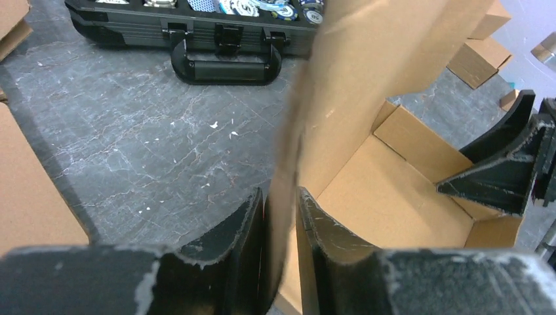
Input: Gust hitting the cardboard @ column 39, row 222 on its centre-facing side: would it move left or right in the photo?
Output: Left
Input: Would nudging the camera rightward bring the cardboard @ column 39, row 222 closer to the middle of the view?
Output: No
